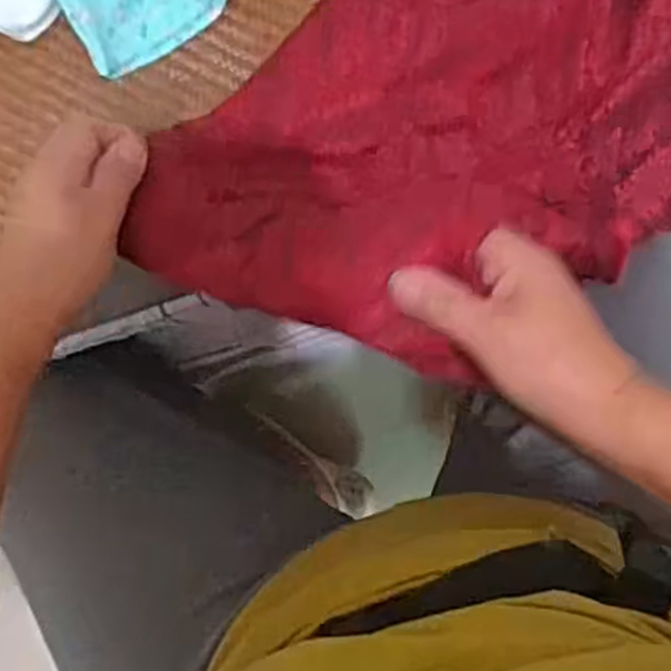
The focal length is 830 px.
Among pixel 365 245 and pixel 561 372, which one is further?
pixel 365 245

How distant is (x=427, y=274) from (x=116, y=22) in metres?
0.306

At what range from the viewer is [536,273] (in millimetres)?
373

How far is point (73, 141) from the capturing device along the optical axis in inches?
16.63

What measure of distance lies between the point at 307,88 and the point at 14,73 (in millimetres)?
214

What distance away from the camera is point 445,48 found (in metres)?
0.506

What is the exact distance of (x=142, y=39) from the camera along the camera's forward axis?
1.837 ft

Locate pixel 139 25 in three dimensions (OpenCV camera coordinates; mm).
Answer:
(-129, -207, 556)

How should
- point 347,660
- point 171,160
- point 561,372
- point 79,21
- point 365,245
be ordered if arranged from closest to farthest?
point 347,660 → point 561,372 → point 365,245 → point 171,160 → point 79,21

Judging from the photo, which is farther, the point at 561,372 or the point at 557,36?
the point at 557,36

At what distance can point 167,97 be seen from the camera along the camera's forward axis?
0.572 metres

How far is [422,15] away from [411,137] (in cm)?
8.1

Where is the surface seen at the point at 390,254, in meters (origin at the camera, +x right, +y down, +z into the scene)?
(0.027, -0.039, 0.395)

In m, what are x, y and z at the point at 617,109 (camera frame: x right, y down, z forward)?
(0.179, -0.143, 0.510)

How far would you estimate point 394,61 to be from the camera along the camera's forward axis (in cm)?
50.6

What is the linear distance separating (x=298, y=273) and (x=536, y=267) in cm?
11.6

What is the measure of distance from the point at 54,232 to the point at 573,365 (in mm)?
242

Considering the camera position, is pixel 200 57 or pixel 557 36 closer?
pixel 557 36

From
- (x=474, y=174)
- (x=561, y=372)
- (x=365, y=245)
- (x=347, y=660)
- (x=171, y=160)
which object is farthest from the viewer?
(x=474, y=174)

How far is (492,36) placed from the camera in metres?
0.507

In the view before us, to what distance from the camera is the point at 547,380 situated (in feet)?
1.197

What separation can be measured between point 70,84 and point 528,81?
12.08 inches

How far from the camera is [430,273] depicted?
0.385 meters
